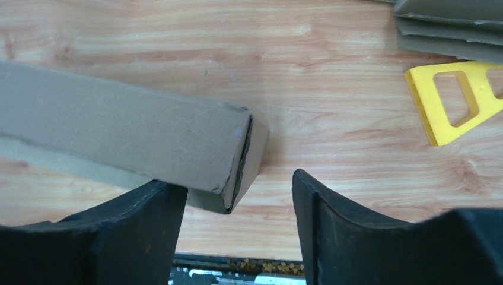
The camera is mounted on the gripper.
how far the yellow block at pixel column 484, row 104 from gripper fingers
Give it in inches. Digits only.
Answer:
12.1
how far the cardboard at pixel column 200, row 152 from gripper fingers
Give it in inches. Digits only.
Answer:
1.3
